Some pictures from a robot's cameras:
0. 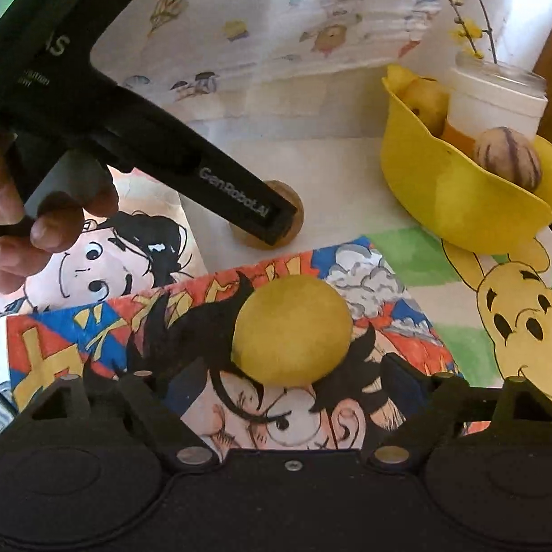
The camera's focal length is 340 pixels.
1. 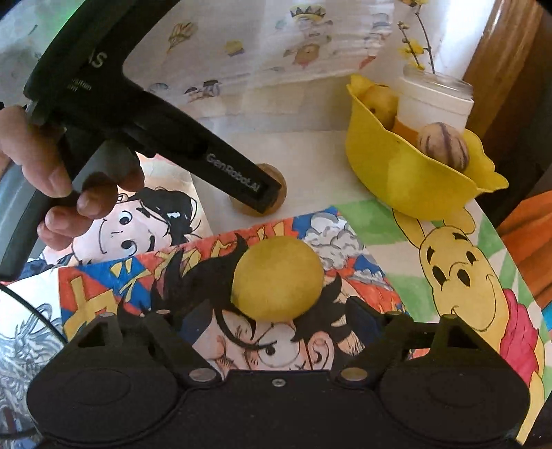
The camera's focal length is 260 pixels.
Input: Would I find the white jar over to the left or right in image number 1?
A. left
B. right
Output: B
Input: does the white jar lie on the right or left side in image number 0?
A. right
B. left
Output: A
